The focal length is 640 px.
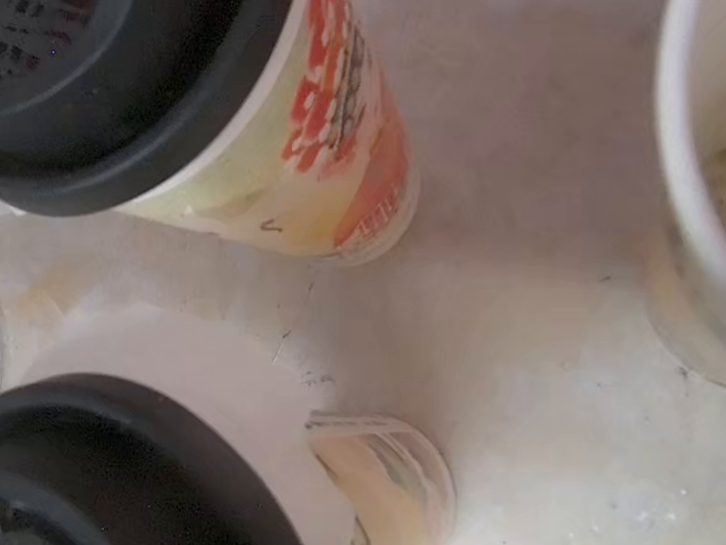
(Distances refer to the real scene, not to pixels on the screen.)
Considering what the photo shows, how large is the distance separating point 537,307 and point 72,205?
7.26 inches

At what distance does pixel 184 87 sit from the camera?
102mm

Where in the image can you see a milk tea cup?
(389, 524)

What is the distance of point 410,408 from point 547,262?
2.75 inches

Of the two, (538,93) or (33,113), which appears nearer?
(33,113)

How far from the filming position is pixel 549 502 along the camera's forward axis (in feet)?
0.794

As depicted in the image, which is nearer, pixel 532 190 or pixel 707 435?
pixel 707 435

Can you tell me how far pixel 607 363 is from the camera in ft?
0.803

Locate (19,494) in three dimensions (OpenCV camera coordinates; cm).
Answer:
(-5.0, 3.1, 8.4)

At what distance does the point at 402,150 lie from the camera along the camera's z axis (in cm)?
22.0

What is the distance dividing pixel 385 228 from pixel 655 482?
0.119m

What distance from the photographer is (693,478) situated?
9.20 inches

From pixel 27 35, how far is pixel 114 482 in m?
0.068

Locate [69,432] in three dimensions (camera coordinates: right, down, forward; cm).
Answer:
(-4.6, 2.4, 9.3)

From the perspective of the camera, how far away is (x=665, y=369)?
241 millimetres

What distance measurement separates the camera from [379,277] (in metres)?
0.269

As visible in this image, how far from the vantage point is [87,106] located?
0.098m
